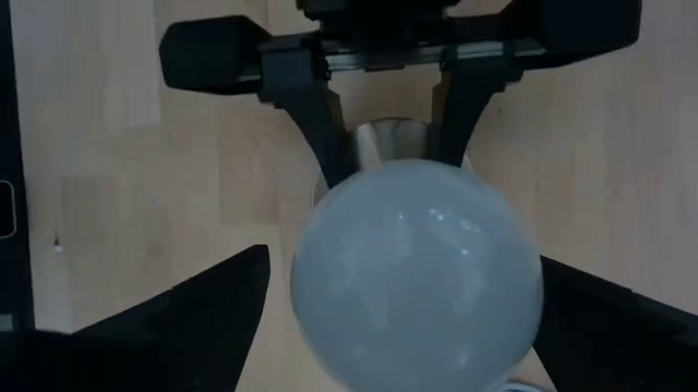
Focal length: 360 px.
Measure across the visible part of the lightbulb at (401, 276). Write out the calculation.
Physical size: about 6.1 cm
Edges: (291, 276), (541, 276)
Size in pixels = 541 - 291 = 250 px
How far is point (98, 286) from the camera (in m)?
0.268
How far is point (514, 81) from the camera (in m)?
0.144
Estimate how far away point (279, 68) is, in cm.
14.7
